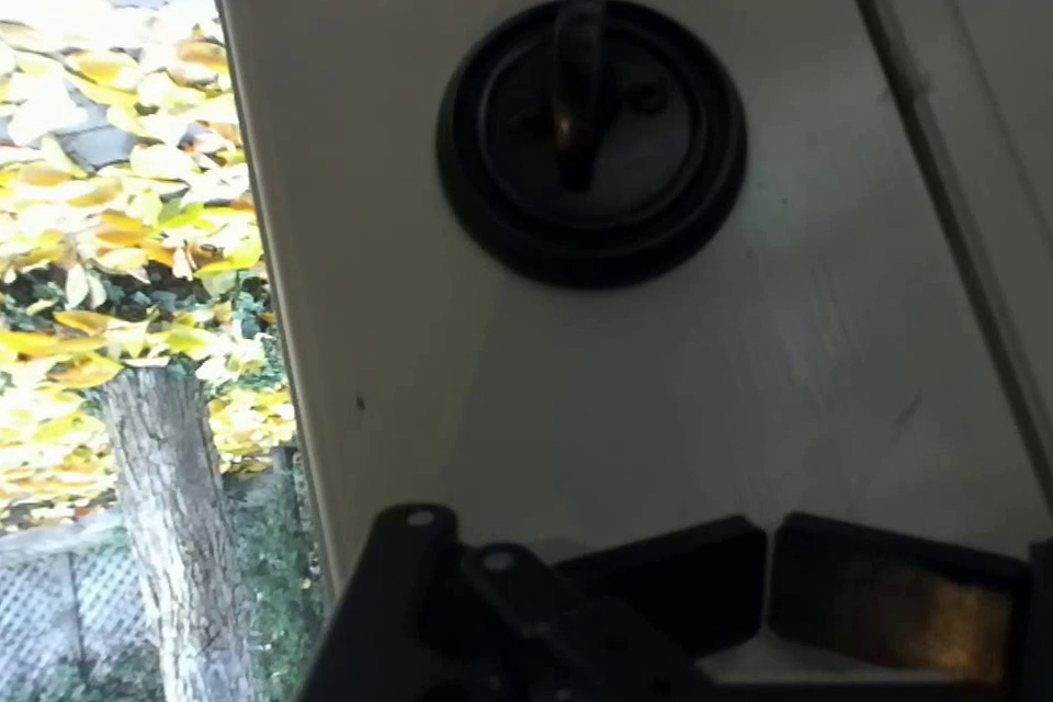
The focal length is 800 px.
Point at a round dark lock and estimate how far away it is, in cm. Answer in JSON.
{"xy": [591, 119], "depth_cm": 14.0}
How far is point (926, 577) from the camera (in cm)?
12.7
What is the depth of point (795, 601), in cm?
13.8
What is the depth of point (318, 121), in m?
0.154
